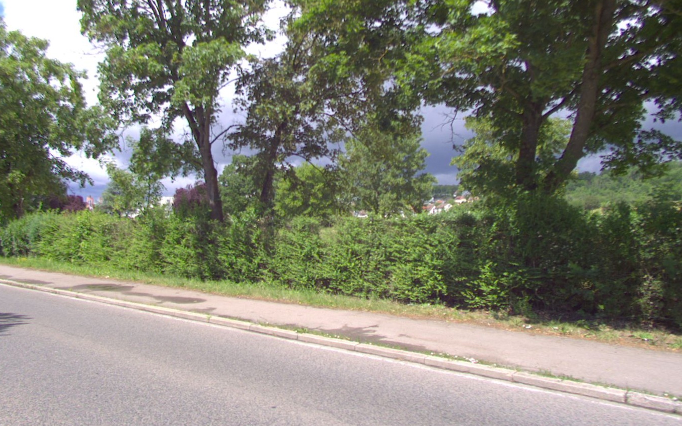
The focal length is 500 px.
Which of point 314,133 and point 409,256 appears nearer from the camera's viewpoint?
point 409,256

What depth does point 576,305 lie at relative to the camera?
9012 mm

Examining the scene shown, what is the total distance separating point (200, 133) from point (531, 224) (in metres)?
10.1

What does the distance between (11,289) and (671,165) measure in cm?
1677

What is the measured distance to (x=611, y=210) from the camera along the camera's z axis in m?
8.54

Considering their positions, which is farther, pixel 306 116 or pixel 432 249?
pixel 306 116

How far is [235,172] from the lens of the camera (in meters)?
16.4

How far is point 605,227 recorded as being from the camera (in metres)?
8.46

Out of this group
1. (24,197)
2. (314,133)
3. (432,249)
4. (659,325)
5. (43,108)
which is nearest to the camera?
(659,325)

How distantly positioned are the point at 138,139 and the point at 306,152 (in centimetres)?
741

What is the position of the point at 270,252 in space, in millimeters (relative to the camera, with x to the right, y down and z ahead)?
(-1860, 994, 12987)

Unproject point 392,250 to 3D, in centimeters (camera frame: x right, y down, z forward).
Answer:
(105, 76, 1064)

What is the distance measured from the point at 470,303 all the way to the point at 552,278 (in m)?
1.48

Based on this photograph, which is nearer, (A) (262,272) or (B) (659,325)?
(B) (659,325)

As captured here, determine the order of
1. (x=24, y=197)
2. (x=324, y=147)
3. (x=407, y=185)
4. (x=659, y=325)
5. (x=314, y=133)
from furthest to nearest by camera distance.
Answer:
(x=407, y=185), (x=24, y=197), (x=314, y=133), (x=324, y=147), (x=659, y=325)

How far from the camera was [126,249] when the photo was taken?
1688 cm

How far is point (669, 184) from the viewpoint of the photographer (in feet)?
26.8

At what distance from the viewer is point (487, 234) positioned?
952 centimetres

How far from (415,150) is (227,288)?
157ft

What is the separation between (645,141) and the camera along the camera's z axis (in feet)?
42.3

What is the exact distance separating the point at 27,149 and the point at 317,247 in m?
19.7

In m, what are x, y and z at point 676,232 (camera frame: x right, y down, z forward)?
(4.92, 0.28, 7.93)

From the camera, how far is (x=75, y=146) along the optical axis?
988 inches
